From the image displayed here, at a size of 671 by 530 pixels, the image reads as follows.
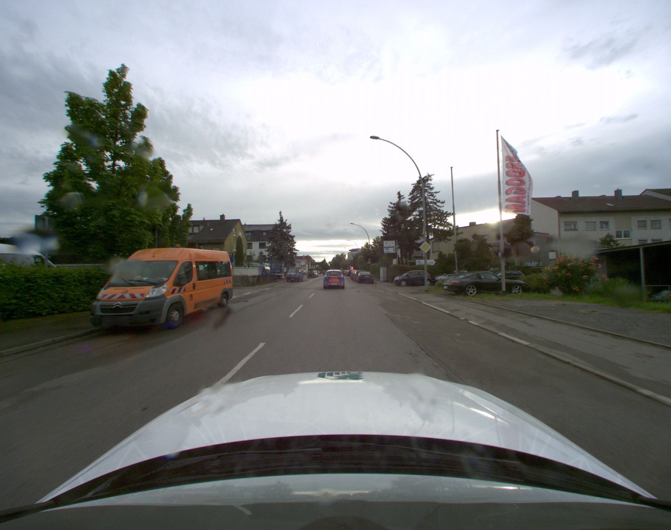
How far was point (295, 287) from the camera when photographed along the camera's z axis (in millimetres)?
24917

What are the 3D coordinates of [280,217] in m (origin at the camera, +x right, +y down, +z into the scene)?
(-10.46, -8.84, 52.53)

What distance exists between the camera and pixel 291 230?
177ft

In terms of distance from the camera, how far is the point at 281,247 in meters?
52.0

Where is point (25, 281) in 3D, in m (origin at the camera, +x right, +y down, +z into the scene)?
(-9.48, 0.51, 8.45)

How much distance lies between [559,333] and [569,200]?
48136 mm

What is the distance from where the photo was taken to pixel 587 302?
436 inches

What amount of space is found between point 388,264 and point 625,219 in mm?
34502

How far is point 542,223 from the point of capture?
4152 cm

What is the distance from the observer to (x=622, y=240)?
38.2 metres

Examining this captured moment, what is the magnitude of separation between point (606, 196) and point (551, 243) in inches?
524

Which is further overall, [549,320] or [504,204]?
[504,204]

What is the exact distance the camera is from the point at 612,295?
473 inches

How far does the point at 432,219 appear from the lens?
30.7 meters

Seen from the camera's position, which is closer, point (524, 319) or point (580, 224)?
point (524, 319)

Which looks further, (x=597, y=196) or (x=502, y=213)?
(x=597, y=196)

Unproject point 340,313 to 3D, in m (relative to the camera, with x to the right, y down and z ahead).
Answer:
(0.16, 1.66, 9.43)

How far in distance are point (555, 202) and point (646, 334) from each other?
4530 centimetres

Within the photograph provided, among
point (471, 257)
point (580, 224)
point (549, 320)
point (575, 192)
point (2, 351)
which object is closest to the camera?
point (2, 351)

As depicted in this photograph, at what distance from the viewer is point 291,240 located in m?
54.1

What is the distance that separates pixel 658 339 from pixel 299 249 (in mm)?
49550

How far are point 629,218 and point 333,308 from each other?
50107mm

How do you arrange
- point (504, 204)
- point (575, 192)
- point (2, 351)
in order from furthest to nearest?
point (575, 192) → point (504, 204) → point (2, 351)
